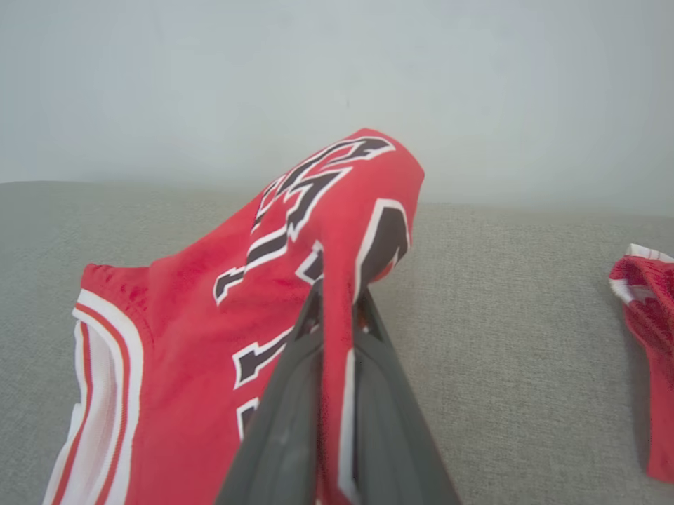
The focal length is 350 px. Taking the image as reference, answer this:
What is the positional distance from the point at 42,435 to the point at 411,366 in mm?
176

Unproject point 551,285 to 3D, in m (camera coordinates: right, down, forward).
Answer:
(0.133, 0.020, 0.208)

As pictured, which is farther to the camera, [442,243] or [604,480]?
[442,243]

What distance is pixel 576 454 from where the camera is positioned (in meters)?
0.15

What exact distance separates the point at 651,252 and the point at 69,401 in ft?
1.16

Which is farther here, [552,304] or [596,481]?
[552,304]

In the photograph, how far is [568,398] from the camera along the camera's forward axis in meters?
0.16

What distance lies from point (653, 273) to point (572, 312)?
0.04 meters

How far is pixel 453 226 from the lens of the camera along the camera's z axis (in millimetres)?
237

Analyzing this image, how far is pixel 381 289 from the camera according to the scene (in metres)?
0.20

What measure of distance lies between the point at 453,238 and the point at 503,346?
0.254 ft

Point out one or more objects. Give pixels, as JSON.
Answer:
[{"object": "red cloth", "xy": [295, 266]}]

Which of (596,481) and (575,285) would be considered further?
(575,285)

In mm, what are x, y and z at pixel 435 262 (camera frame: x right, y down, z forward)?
(62, 6, 216)

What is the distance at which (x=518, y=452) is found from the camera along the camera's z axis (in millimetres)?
150

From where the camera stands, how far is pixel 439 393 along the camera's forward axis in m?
0.17

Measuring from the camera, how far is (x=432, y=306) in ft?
0.64

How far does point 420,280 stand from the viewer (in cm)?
20.7
